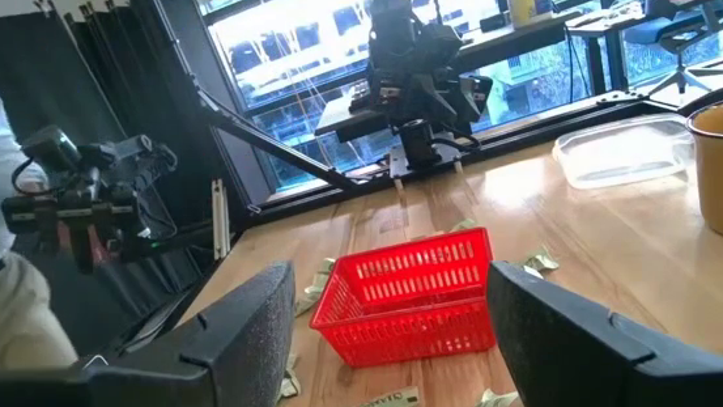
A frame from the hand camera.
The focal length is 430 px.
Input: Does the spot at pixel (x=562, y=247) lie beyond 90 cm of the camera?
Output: no
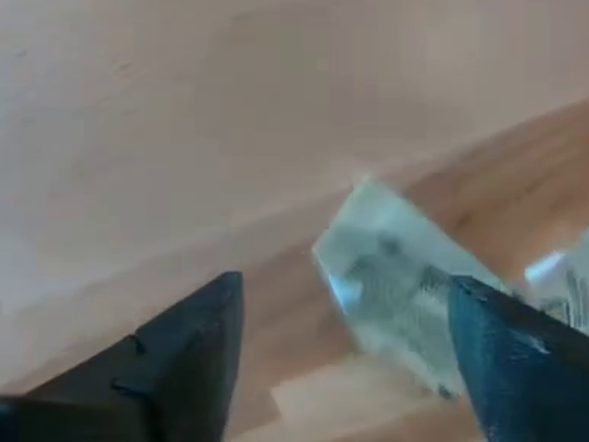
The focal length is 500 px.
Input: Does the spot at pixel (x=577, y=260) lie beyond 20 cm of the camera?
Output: no
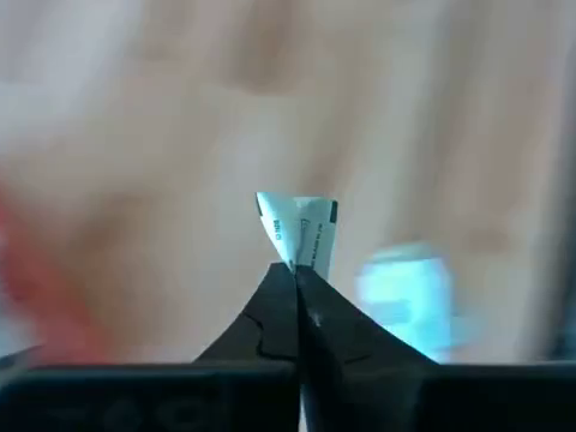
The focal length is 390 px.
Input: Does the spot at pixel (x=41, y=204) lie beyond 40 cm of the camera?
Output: no
